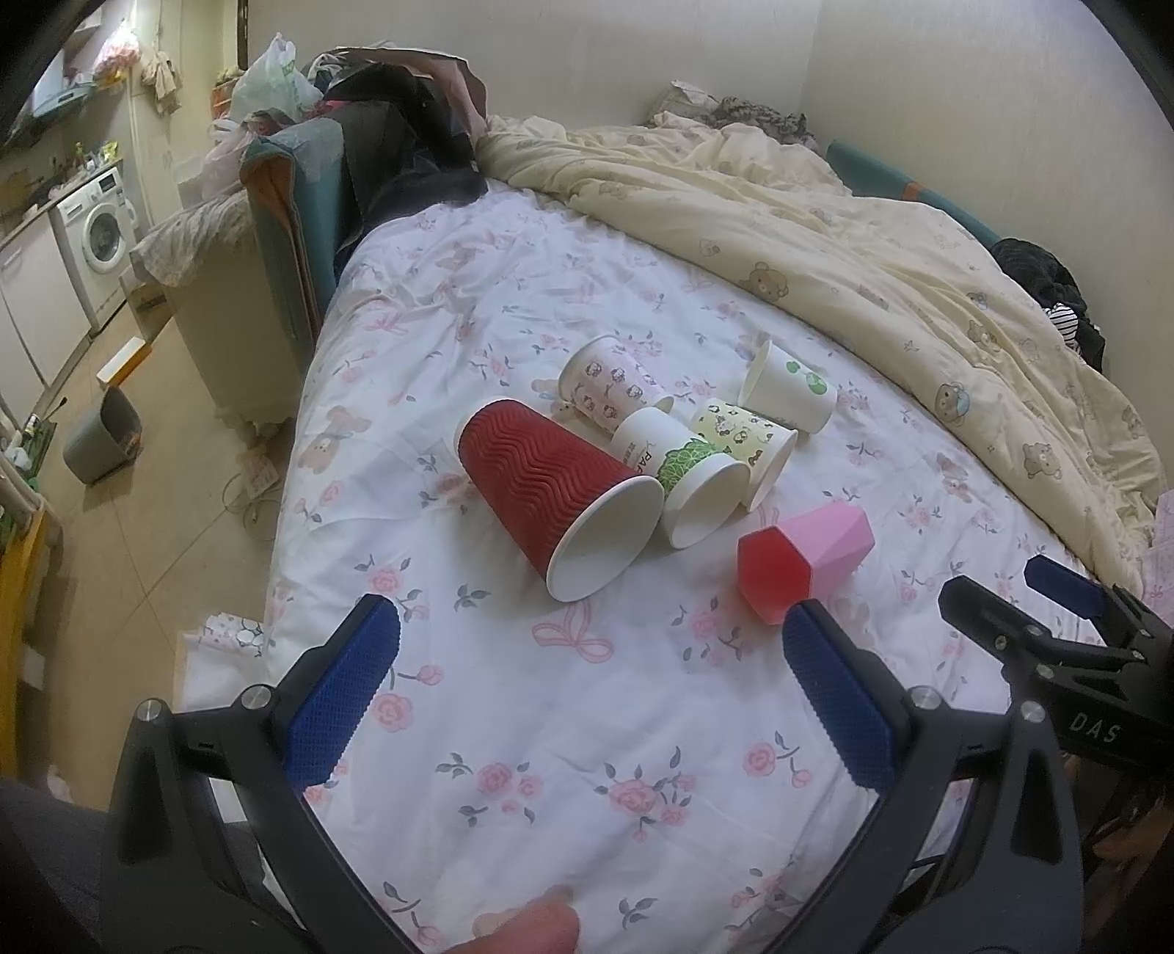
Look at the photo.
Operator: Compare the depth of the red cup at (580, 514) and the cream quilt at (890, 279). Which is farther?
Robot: the cream quilt
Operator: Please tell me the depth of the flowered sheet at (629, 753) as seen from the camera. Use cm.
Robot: approximately 21 cm
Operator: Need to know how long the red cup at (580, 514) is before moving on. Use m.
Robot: approximately 0.13 m
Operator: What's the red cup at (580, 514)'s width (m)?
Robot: approximately 0.07 m
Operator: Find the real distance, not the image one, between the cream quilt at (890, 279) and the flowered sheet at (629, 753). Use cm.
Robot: approximately 73 cm
